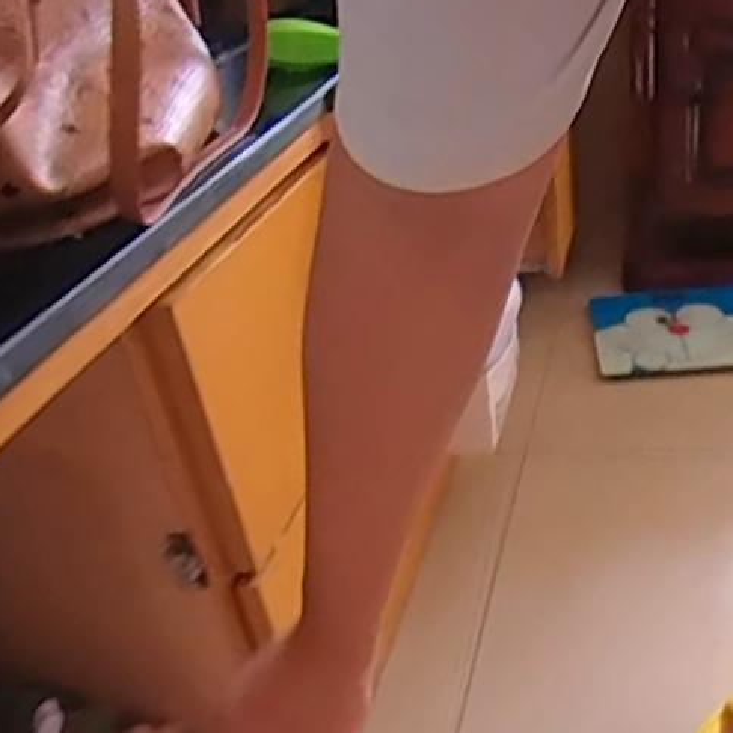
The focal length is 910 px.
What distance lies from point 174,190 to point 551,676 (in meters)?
0.626

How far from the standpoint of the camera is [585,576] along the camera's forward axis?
1047mm

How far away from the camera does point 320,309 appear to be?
14.73 inches

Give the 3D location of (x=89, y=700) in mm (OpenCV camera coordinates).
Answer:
(-219, 271, 738)

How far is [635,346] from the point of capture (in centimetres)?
144.9

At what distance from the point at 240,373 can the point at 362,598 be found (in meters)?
0.318

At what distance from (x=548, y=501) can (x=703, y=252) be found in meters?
0.641

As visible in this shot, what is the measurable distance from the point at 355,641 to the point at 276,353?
0.325 m

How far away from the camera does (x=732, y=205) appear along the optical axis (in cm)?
152.7

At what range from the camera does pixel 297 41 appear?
2.751 ft

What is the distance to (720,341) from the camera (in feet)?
4.703

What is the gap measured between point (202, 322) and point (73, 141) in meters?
0.197

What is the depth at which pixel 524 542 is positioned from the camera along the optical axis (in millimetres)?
1121

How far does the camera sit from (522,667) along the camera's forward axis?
929 millimetres

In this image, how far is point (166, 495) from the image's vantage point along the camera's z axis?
1.985 feet

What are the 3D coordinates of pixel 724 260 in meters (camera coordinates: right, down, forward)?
(0.631, -0.186, 1.559)

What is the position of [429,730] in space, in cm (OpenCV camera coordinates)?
(6.2, 36.6, 87.0)
